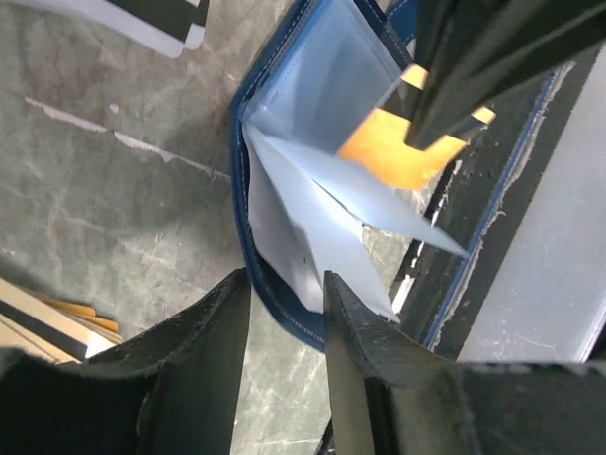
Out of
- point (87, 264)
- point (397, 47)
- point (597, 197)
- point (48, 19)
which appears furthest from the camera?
point (597, 197)

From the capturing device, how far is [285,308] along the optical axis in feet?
0.530

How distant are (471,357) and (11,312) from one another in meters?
0.360

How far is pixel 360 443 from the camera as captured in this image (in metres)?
0.069

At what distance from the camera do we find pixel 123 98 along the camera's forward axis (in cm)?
14.6

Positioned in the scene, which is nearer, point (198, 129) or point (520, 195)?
point (198, 129)

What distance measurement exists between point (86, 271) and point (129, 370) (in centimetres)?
10.6

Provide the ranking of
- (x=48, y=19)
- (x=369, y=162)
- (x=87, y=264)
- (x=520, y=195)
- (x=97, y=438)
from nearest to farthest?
(x=97, y=438), (x=48, y=19), (x=87, y=264), (x=369, y=162), (x=520, y=195)

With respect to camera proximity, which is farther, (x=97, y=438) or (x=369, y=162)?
(x=369, y=162)

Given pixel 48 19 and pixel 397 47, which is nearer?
pixel 48 19

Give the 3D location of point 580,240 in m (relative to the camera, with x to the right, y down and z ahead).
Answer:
(0.302, 0.015, 0.460)

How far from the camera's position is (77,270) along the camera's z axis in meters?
0.155

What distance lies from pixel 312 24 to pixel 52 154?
10.8cm

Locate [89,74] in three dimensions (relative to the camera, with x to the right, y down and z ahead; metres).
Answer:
(-0.069, -0.049, 0.138)

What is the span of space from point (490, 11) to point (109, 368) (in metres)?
0.127

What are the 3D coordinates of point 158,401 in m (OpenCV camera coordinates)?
(-0.021, 0.025, 0.061)

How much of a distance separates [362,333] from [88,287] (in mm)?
117

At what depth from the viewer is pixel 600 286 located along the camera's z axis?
0.573m

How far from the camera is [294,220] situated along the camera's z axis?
0.495 feet

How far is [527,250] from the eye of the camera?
38.0cm

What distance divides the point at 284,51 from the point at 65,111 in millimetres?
83

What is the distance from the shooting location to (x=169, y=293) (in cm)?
18.1

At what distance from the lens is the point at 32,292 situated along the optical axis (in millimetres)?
147
